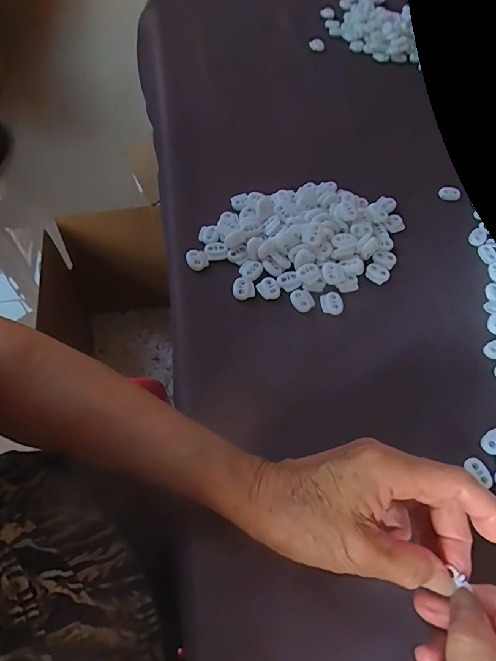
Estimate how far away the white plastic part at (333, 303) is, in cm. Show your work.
Opposite edges: (331, 291), (332, 315)
True span ≈ 2.2 cm
Span in pixels = sqrt((332 - 331)^2 + (315 - 291)^2) = 24 px
Focal length ≈ 410 px
Distance from the camera = focal length * true span / span in pixels = 410 * 2.2 / 24 = 37.6 cm
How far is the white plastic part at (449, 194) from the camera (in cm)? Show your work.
Opposite edges: (438, 192), (461, 195)
True span ≈ 2.5 cm
Span in pixels = sqrt((461 - 438)^2 + (195 - 192)^2) = 23 px
Distance from the camera = focal length * true span / span in pixels = 410 * 2.5 / 23 = 44.6 cm
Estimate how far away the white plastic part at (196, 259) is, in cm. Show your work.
Opposite edges: (185, 260), (208, 260)
True span ≈ 2.1 cm
Span in pixels = 208 - 185 = 23 px
Distance from the camera = focal length * true span / span in pixels = 410 * 2.1 / 23 = 37.4 cm
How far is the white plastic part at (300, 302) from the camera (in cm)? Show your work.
Opposite edges: (290, 300), (314, 300)
True span ≈ 2.2 cm
Span in pixels = 314 - 290 = 24 px
Distance from the camera = focal length * true span / span in pixels = 410 * 2.2 / 24 = 37.6 cm
